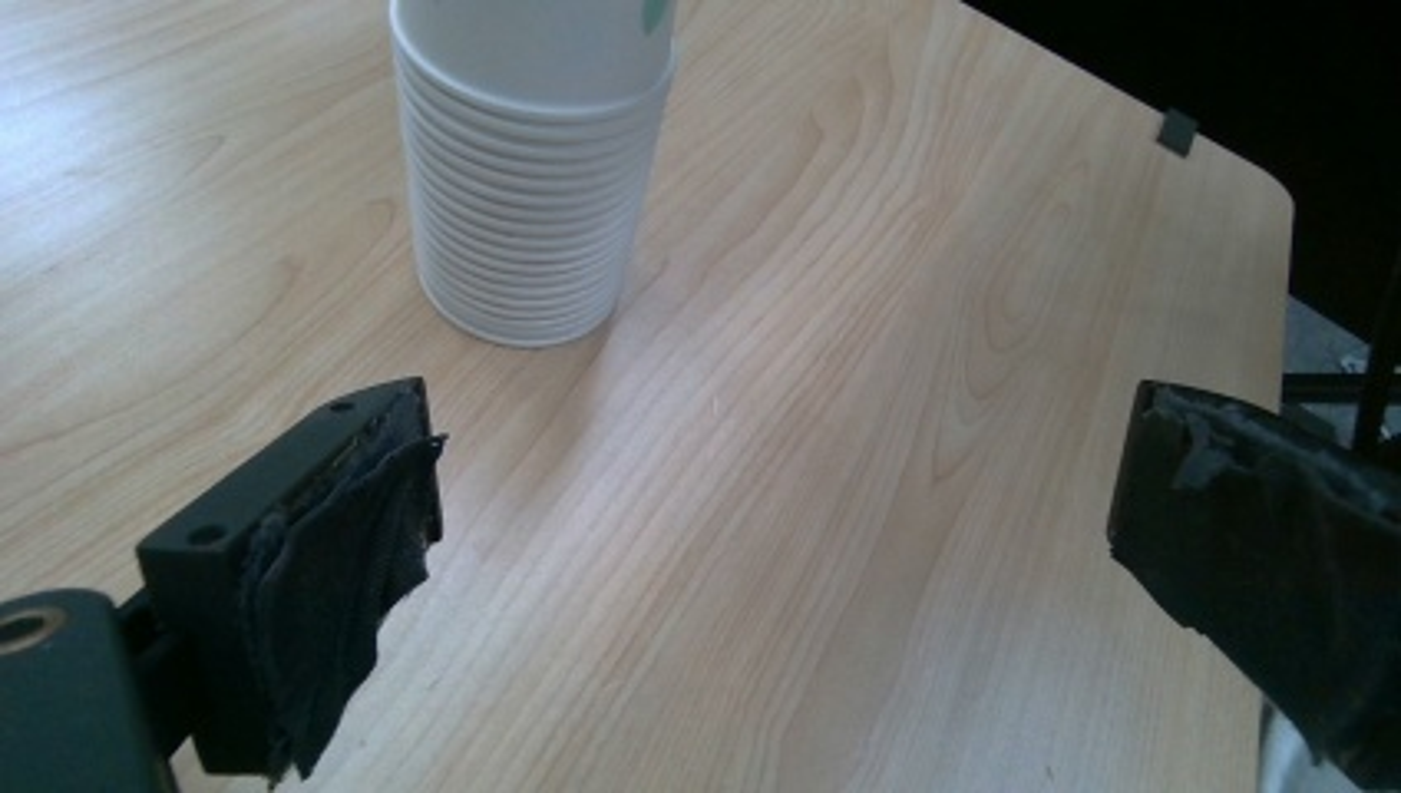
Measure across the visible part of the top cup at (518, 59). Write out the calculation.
Real span ≈ 6.0 cm
Opposite edges: (414, 59), (669, 59)
Apparent span = 669 - 414 = 255 px
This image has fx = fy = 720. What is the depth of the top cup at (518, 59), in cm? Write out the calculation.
Depth = focal length · real span / apparent span = 720 · 6.0 / 255 = 16.9 cm
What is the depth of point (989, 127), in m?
0.391
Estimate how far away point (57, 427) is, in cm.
19.4
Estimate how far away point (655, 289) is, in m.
0.271
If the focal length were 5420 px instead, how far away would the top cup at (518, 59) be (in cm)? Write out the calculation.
Depth = focal length · real span / apparent span = 5420 · 6.0 / 255 = 127.5 cm
